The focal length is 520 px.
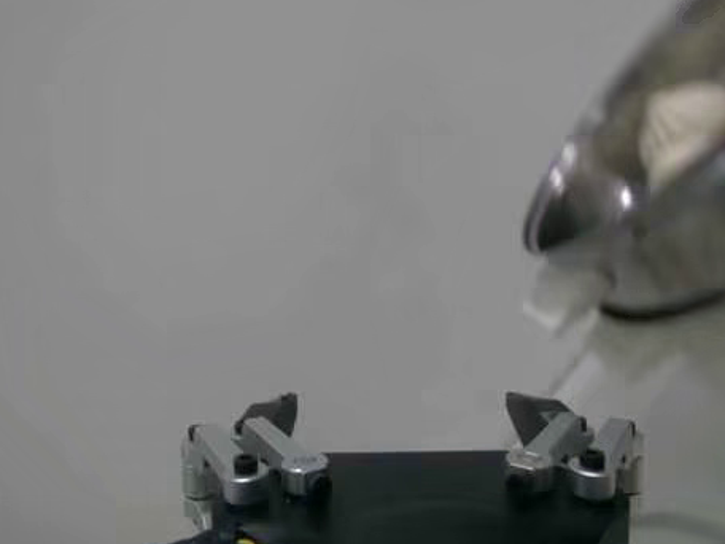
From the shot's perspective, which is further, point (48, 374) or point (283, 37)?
point (48, 374)

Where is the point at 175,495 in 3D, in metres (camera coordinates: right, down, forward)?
(-0.261, 0.313, 0.730)

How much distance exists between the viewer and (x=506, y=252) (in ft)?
2.193

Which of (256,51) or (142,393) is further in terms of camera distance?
(142,393)

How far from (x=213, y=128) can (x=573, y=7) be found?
46.5 centimetres

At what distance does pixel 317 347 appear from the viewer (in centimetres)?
69.5

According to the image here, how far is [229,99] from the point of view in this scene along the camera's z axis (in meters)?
0.661

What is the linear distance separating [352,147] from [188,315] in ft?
1.011

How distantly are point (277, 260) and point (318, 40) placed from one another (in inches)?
10.91

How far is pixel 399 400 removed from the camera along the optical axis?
2.291 ft

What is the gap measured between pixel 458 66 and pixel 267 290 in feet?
1.216

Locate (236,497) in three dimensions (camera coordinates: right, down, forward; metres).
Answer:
(-0.037, 0.066, 0.152)

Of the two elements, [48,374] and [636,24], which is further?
[48,374]

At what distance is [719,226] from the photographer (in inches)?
9.38

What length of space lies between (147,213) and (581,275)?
560 mm

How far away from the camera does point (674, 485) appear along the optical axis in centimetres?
40.3

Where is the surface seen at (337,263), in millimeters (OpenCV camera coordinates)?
(-31, -11, 679)

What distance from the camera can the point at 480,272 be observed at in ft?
2.209

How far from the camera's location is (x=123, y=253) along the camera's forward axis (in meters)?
0.692

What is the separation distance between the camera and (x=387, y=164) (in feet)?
2.168

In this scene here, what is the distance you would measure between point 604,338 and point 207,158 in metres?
0.518
